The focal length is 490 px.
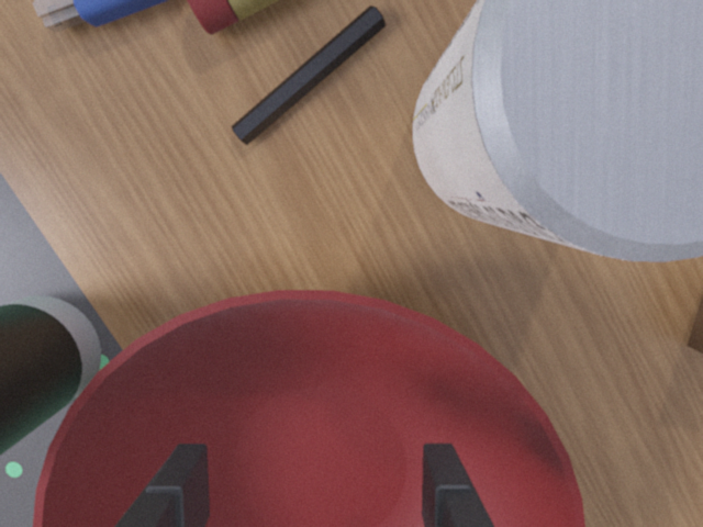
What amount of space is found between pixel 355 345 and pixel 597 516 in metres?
0.14

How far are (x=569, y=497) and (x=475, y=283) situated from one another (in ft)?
0.28

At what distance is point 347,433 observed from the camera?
21.2 centimetres

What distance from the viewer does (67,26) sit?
0.19 m

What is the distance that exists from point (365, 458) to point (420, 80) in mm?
161

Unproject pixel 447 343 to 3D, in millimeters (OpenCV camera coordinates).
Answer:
(32, 26, 161)

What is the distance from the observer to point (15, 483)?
0.22 metres

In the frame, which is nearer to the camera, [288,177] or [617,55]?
[617,55]

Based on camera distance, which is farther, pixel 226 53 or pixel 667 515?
pixel 667 515

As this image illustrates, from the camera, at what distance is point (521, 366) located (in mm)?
210

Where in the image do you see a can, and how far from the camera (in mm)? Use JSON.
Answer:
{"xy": [572, 123], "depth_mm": 88}

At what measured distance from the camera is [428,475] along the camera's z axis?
0.427ft

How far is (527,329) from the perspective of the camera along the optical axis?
208 millimetres

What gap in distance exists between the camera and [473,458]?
0.649 ft

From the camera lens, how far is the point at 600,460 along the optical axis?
21.7 cm

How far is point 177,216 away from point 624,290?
0.624 ft

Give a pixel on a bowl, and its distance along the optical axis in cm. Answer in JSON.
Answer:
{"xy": [307, 419], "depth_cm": 21.1}

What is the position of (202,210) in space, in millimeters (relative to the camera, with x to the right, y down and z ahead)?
(-62, -22, 202)
